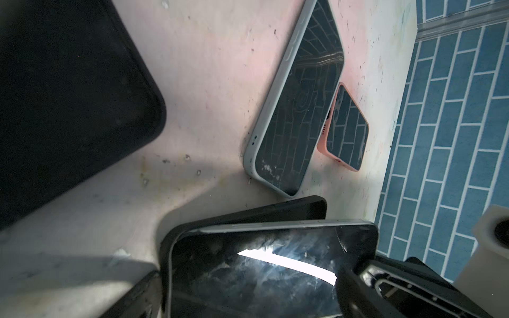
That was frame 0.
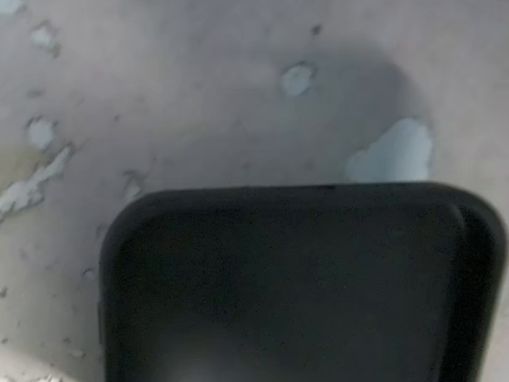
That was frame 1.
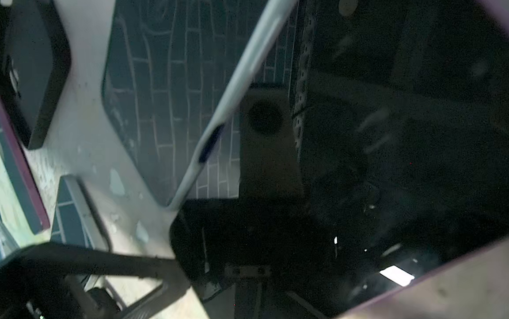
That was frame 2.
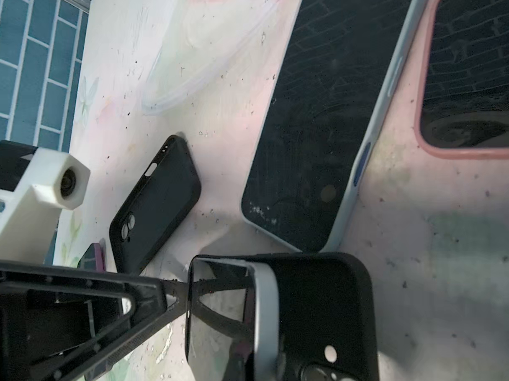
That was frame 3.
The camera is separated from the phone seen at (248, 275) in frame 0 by 99 mm.
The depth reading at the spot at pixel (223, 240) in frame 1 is 104 mm.
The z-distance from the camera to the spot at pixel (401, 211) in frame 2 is 77 mm.
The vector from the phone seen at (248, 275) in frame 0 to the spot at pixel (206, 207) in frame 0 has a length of 43 mm.
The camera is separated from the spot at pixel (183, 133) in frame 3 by 276 mm.
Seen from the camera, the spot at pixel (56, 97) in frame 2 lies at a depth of 239 mm.
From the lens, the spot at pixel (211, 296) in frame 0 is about 93 mm away.
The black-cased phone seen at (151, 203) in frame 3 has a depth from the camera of 288 mm.
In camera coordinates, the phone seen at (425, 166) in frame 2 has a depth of 72 mm.
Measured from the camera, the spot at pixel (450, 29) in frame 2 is 66 mm away.
